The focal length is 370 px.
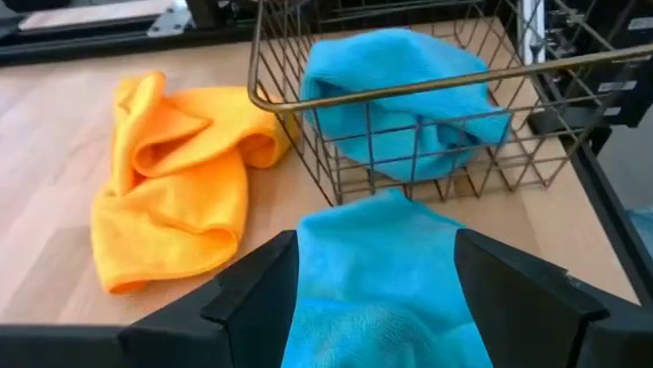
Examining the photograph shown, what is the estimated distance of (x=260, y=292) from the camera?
0.245ft

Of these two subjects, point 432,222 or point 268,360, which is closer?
point 268,360

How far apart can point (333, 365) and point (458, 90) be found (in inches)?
7.76

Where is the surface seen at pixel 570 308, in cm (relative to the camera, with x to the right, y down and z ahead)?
(4.1, 2.1, 5.9)

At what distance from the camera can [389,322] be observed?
0.192 meters

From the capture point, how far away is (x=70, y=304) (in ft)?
0.896

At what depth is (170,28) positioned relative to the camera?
489 millimetres

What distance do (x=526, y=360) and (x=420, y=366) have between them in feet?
0.448

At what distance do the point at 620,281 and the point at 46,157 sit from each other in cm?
50.3

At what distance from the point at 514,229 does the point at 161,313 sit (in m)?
0.238

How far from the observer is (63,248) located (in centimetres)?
30.6

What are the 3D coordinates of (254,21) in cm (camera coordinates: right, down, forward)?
(-9.2, -20.7, 47.5)

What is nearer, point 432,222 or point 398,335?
point 398,335

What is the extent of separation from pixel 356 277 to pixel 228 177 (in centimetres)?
12.9

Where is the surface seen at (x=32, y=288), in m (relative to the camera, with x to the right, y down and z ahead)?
(-0.224, 0.080, 0.287)

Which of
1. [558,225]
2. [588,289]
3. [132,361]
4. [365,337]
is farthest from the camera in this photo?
[558,225]

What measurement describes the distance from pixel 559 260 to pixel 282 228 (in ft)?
0.616

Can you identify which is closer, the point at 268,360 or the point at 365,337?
the point at 268,360

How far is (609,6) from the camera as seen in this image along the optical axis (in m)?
0.380

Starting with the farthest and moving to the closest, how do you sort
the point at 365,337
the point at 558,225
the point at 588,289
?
the point at 558,225, the point at 365,337, the point at 588,289

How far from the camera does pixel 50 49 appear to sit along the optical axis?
515 millimetres

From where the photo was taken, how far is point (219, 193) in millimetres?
284

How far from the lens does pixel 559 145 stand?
0.927ft
